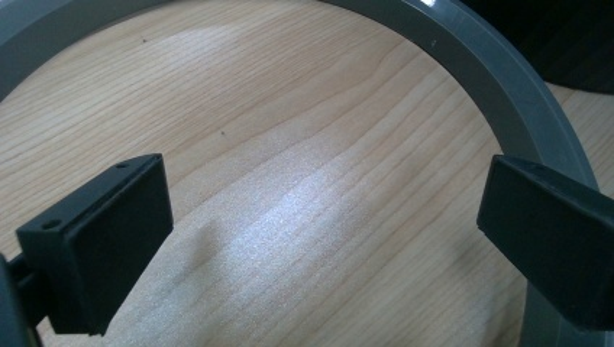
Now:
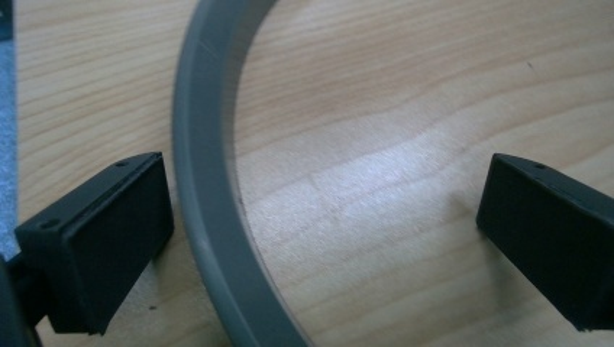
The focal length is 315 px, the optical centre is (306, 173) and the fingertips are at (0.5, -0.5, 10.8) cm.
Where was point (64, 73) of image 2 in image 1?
out of view
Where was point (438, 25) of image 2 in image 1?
[139, 117]
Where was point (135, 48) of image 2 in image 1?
out of view
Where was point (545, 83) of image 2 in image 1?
[236, 147]
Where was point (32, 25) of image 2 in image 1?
out of view
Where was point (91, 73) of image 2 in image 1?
out of view
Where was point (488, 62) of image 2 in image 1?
[185, 142]
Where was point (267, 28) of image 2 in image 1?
out of view
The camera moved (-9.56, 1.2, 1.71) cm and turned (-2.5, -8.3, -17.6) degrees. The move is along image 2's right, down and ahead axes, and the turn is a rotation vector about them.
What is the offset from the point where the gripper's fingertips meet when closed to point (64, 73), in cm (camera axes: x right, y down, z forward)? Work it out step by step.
In image 1: out of view, so can't triangulate
Depth ≈ 11.5 cm
Right of the camera ≈ -9.0 cm
Down from the camera ≈ -3.7 cm
From the fingertips = (right, down, depth) - fingertips = (-9.0, -3.7, 11.5) - (0.5, -0.5, 10.8) = (-9.5, -3.2, 0.7) cm
Between the fingers? no
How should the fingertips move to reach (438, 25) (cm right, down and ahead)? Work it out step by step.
In image 1: (139, 117)
Lens distortion: small
Without the rotation = (139, 117) rotated by (2.5, 8.3, 17.6) degrees = (216, 67)
Parallax in x = 216 - 438 = -222 px
Pixels from centre = 216 - 306 = -90 px
Depth = (focal length * move right - pixels from centre * move ahead) / parallax = (315 * (-9.56) - (-90) * 1.71) / (-222) = (-3011.4 - (-153.9)) / (-222) = -2857.5 / (-222) = 12.9 cm
Right of the camera = (x - centre x) * depth / focal length = (438 - 306) * 12.9 / 315 = 5.4 cm
Down from the camera = (y - centre y) * depth / focal length = (25 - 173) * 12.9 / 315 = -6.1 cm
From the fingertips = (right, down, depth) - fingertips = (5.4, -6.1, 12.9) - (0.5, -0.5, 10.8) = (4.9, -5.6, 2.1) cm
Between the fingers? no
